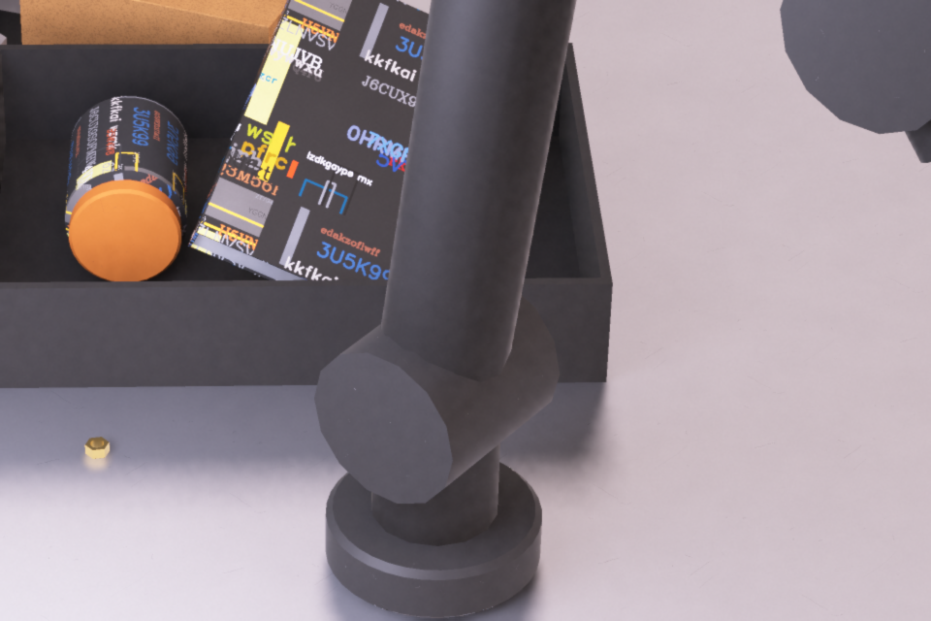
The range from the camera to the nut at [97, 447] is 7 ft.
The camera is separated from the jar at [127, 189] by 7 ft.
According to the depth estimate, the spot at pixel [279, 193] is 7 ft from the camera.
